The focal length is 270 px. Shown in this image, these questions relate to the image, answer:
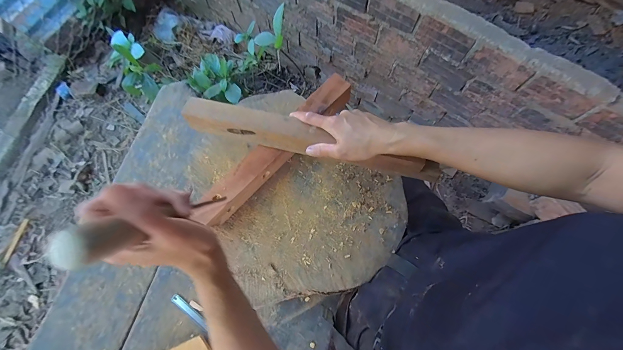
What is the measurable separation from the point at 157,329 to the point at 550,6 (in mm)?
2082

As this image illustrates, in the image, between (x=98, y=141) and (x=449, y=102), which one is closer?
(x=449, y=102)

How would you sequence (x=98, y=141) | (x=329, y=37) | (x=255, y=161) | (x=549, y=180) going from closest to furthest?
1. (x=549, y=180)
2. (x=255, y=161)
3. (x=329, y=37)
4. (x=98, y=141)

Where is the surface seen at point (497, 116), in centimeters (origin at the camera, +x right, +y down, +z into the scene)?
(64.2, -20.2, 91.9)

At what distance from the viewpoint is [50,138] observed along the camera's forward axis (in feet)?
4.564

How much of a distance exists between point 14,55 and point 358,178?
6.664ft

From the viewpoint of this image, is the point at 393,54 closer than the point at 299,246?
No

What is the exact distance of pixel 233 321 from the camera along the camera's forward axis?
0.253 metres

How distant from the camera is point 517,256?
0.202m

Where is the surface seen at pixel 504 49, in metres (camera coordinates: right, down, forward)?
(0.524, -0.340, 0.725)

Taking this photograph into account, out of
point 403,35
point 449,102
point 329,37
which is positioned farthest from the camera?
point 329,37

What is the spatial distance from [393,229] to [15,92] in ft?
6.895

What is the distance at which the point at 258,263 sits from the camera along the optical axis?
46.0 centimetres

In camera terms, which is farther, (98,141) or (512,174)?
(98,141)

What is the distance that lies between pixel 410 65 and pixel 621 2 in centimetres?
124.2

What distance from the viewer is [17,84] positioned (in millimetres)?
1456

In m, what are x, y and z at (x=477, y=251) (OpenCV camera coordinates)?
(0.164, 0.075, 0.264)

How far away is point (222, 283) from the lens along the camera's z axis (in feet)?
0.858

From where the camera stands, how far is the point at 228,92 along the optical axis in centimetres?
107.0

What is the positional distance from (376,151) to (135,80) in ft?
3.607

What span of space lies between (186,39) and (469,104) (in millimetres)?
1477

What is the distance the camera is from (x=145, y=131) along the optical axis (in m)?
0.755

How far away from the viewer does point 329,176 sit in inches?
19.73
